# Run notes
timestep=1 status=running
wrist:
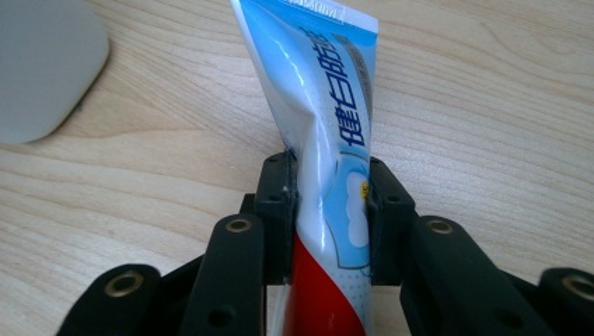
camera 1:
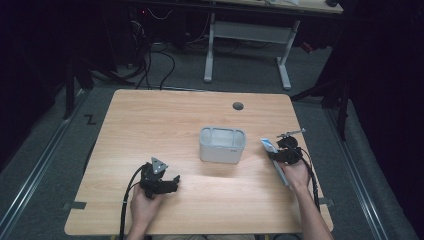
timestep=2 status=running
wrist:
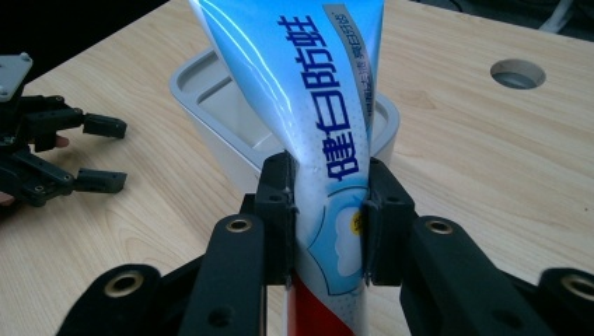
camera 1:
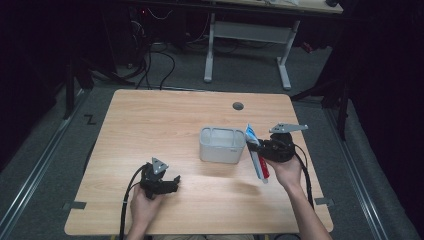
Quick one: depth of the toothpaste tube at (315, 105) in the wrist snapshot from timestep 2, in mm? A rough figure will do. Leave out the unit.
81

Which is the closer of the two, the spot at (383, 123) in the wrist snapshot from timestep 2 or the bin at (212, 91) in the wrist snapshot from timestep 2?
spot at (383, 123) in the wrist snapshot from timestep 2

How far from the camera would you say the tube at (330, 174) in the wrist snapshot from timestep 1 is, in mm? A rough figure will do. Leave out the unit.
78

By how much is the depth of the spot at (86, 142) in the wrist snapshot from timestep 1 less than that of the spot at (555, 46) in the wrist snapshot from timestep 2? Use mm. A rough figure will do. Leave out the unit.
195

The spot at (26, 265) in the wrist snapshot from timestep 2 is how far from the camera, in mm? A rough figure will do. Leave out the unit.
270

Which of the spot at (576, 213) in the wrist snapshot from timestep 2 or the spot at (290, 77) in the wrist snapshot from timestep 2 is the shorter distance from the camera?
spot at (290, 77) in the wrist snapshot from timestep 2

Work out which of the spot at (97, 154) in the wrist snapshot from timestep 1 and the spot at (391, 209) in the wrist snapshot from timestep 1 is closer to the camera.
spot at (391, 209) in the wrist snapshot from timestep 1

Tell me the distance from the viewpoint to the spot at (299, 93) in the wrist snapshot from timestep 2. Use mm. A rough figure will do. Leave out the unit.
80

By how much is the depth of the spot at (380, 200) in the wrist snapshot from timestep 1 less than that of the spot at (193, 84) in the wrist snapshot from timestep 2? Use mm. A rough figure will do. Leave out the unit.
138

